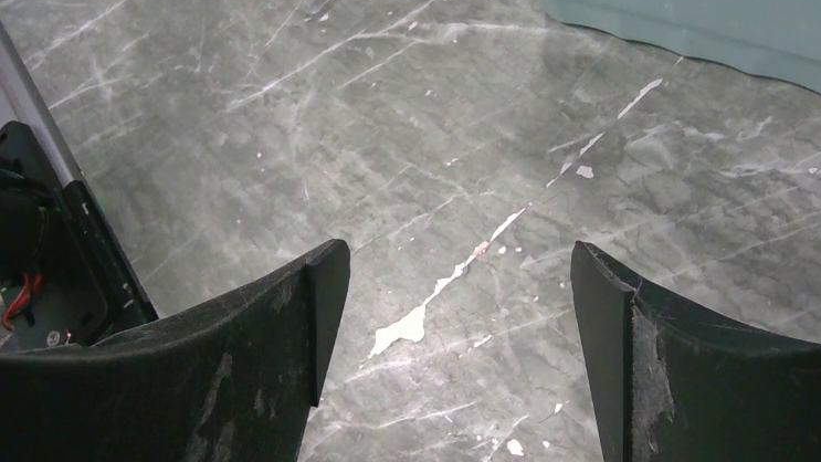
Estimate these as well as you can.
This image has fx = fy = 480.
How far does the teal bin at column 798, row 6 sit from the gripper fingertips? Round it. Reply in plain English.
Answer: That's about 6 inches.
